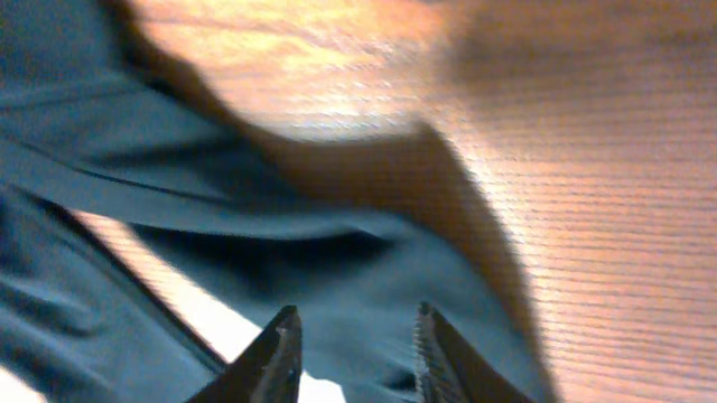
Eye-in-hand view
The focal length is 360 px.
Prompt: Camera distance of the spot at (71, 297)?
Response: about 23.2cm

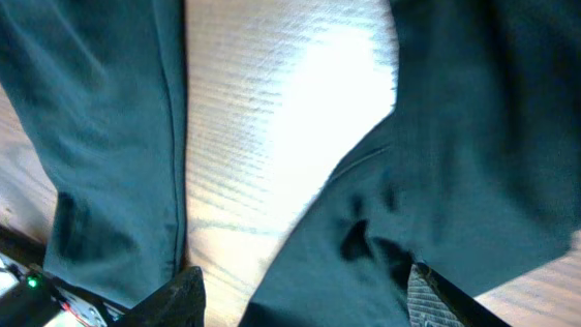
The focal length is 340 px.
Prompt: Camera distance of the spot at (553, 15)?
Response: about 9.0cm

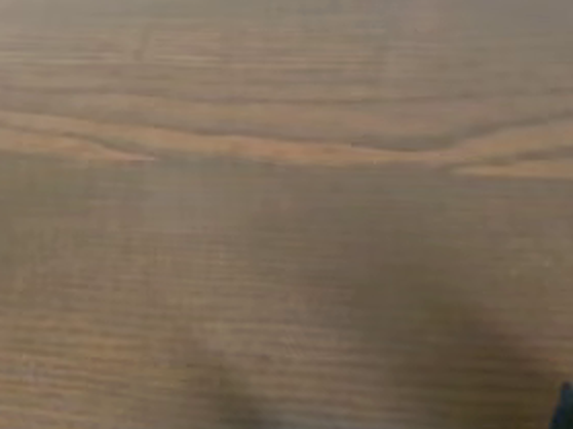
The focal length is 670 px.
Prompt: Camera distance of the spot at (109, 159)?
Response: about 32.3cm

